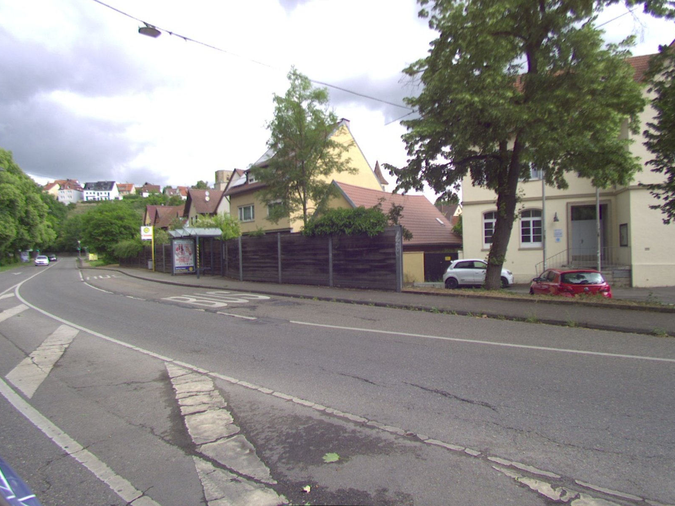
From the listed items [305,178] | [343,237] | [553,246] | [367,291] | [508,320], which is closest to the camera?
[508,320]

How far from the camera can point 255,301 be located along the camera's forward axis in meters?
13.2

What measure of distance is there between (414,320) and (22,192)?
58629 millimetres

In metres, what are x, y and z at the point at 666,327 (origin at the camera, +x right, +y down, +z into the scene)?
(5.56, 1.23, 7.29)

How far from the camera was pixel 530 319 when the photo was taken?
8596 mm

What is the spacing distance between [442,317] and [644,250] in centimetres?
1582

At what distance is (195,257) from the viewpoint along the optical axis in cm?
2672

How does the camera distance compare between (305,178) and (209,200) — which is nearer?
(305,178)

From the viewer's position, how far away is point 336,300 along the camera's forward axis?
12420 millimetres

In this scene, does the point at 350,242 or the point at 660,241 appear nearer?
the point at 350,242

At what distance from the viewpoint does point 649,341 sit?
681cm

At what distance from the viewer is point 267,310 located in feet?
37.1

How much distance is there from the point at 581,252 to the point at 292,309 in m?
19.3

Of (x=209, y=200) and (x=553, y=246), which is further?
(x=209, y=200)

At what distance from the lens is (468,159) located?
48.8 ft

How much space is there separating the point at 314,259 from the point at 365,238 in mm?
2645

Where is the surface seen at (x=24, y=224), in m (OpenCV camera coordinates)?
(-43.77, -3.88, 57.64)

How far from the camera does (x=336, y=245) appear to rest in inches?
599

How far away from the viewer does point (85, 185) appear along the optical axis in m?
35.1

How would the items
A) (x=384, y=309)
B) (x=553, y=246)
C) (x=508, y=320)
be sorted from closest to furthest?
(x=508, y=320) < (x=384, y=309) < (x=553, y=246)

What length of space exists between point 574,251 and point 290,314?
19.7 m

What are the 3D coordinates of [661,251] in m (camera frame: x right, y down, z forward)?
(14.77, -0.05, 19.65)

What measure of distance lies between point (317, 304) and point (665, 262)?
56.4ft
